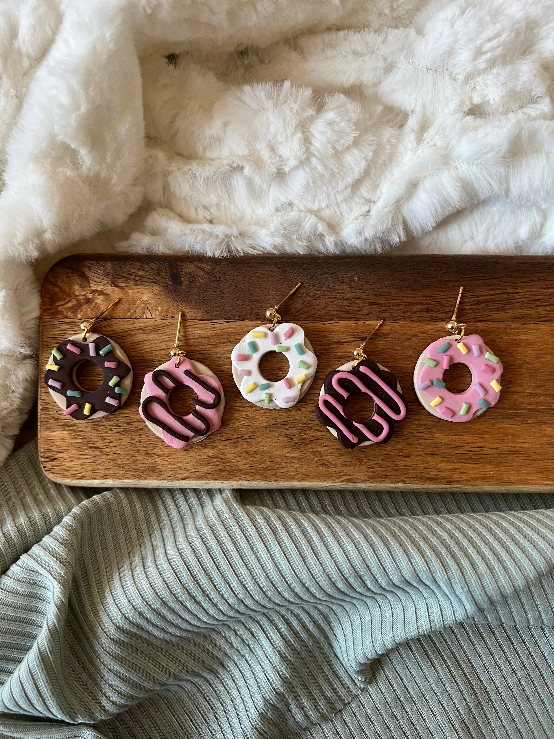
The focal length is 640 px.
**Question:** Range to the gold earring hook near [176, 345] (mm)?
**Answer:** About 189 millimeters.

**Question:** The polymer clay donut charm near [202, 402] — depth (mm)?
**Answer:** About 182 millimeters.

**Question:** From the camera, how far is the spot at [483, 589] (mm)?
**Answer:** About 163 millimeters.

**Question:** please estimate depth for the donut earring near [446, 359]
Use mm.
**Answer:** About 182 millimeters.

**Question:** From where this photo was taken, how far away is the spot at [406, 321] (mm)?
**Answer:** About 187 millimeters.

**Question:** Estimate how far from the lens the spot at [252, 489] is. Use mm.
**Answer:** About 193 millimeters.

